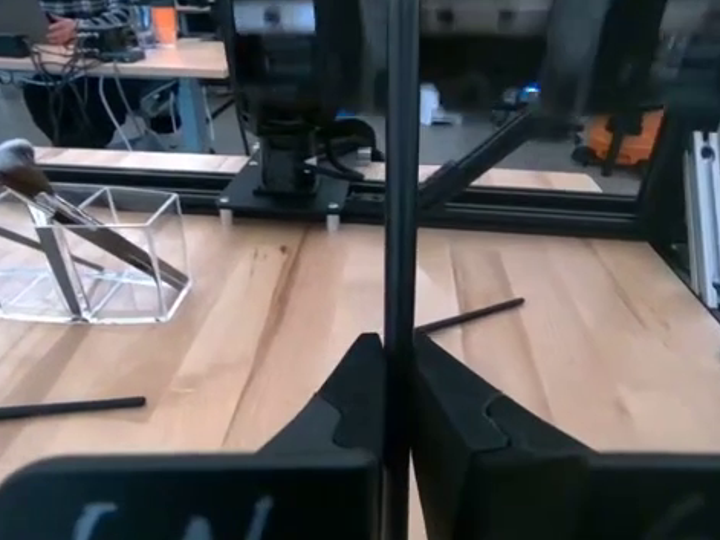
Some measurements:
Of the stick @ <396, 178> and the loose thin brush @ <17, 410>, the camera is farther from the loose thin brush.
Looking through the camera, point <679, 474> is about 3.5 cm away.
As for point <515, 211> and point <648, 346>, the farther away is point <515, 211>.
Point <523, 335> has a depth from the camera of 35.8 cm.
